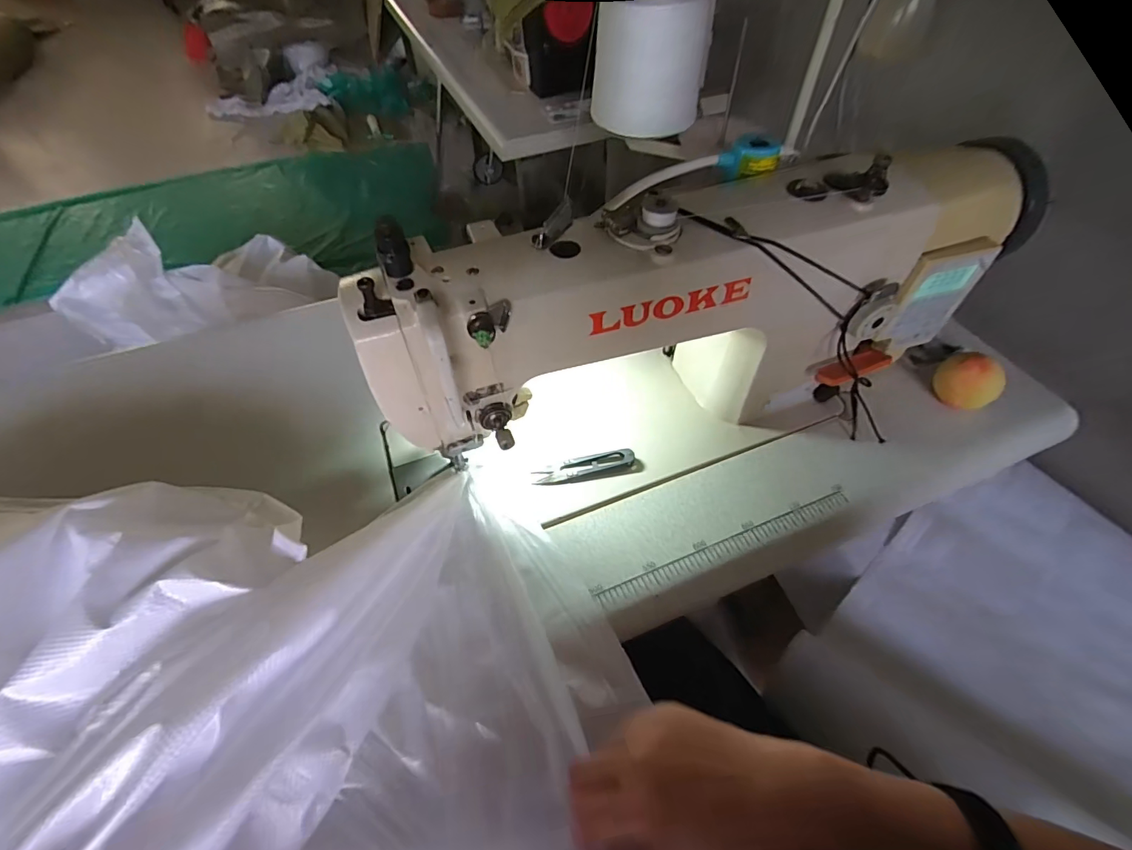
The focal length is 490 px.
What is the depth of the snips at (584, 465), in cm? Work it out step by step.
Edges: (532, 481), (635, 457)
Physical size ≈ 10.4 cm
Apparent size = √((635 − 532)² + (481 − 457)²) = 106 px
Distance = focal length × physical size / apparent size = 490 × 10.4 / 106 = 48.1 cm
